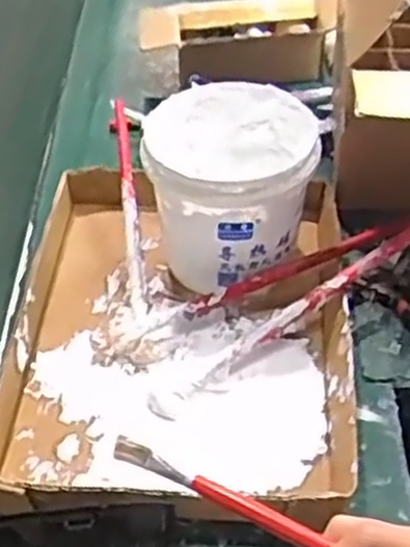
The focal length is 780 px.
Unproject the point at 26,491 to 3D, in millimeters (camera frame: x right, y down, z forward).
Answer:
(-108, 131, 457)

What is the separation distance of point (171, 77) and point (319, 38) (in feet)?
0.521

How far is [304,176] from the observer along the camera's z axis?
540 millimetres

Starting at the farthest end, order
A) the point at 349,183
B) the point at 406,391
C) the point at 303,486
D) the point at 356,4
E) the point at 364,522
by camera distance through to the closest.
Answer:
the point at 349,183 → the point at 356,4 → the point at 406,391 → the point at 303,486 → the point at 364,522

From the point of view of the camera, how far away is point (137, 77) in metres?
0.837

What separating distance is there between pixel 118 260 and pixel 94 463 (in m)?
0.188

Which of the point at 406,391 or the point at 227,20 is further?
the point at 227,20

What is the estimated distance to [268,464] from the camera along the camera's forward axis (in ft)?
1.639

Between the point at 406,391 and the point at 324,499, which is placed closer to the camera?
the point at 324,499

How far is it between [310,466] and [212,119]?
281 mm

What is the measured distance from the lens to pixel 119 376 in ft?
1.817

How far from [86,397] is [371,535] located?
233 millimetres

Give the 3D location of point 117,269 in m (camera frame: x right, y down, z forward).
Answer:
(-0.070, -0.003, 0.624)

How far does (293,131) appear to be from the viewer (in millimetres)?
601

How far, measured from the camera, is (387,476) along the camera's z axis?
1.606 feet

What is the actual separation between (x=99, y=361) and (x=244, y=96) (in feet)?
0.751

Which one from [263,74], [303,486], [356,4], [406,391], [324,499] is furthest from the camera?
[263,74]

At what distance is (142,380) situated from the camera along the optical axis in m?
0.548

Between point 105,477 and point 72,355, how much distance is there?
0.111 meters

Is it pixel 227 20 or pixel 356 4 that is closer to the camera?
pixel 356 4

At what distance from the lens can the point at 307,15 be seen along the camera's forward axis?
82.2 cm

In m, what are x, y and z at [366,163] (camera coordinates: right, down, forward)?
(0.132, -0.089, 0.645)

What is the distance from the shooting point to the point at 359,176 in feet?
2.170
